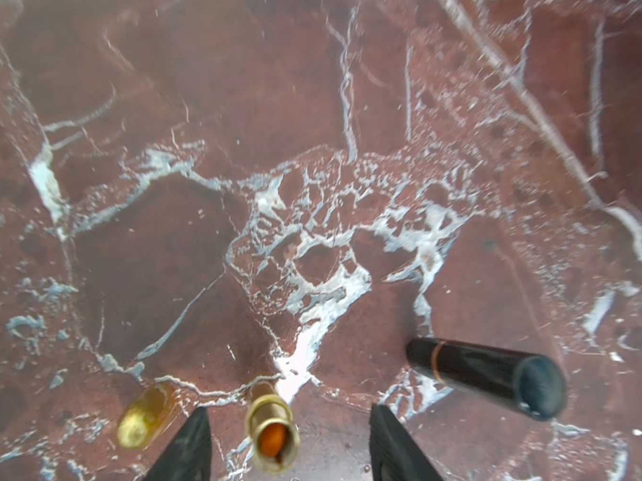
Input: Forward distance along the approach axis, fingertips to the black lipstick located at (486, 379)?
[1] 3.6 centimetres [2] 2.2 centimetres
Output: [2]
Input: Is the black lipstick located at (486, 379) further left than the gripper is?
[1] No [2] Yes
Output: [1]
Input: how far is the hand from the gold lipstick tube located at (271, 436) at the finger tips
[1] 4.4 centimetres [2] 6.7 centimetres [3] 2.9 centimetres
Output: [3]
